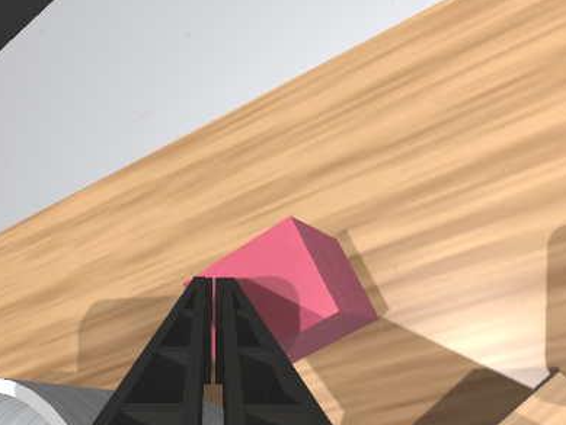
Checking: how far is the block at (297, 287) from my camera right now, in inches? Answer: 5.8 inches.
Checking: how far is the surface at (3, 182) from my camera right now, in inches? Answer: 10.1 inches.
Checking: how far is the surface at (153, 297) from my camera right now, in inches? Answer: 8.3 inches.
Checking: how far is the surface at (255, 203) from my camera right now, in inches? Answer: 7.9 inches.
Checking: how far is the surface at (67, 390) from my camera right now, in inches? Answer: 4.9 inches.
